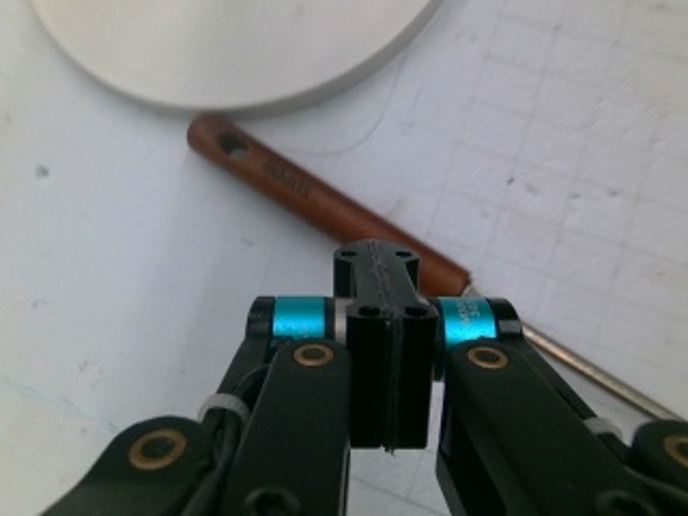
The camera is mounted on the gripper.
The estimated depth of pixel <572, 185> from the camera is 185 millimeters.
The image puts pixel <648, 74> at a depth of 188 millimeters.
The range from the camera to pixel <330, 284> is 189 millimeters.
The segment joining the handle @ <323, 198> and pixel <5, 244> has a length of 148 millimeters.
